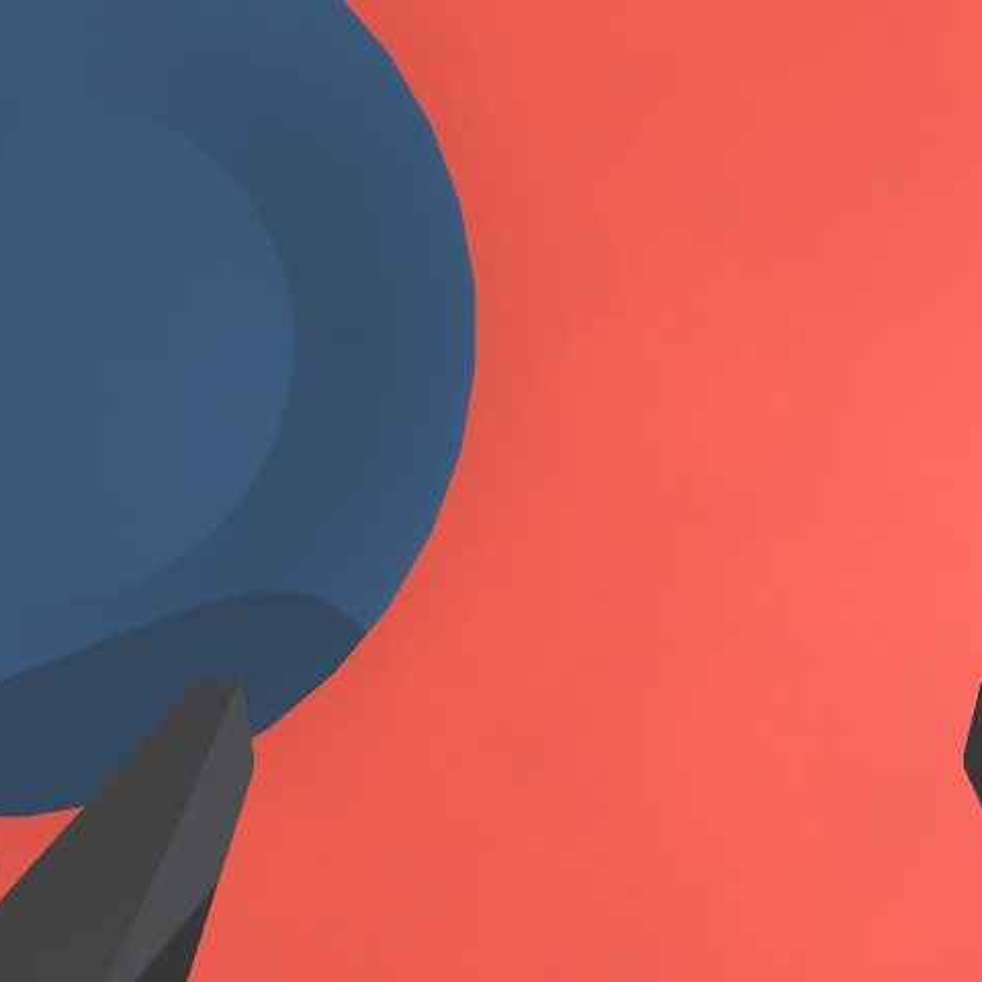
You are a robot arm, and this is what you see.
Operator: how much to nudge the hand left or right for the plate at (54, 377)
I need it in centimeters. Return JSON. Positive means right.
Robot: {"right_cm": -13.1}
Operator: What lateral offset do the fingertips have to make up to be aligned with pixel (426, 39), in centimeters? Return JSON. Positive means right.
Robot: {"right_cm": -3.9}
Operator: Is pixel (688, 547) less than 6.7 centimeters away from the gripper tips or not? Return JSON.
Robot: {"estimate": false}
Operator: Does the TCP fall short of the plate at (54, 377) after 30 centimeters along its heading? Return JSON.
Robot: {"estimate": false}
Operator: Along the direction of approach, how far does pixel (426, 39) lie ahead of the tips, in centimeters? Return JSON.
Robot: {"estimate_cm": 17.3}
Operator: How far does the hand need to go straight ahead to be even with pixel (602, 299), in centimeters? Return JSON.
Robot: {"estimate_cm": 13.8}
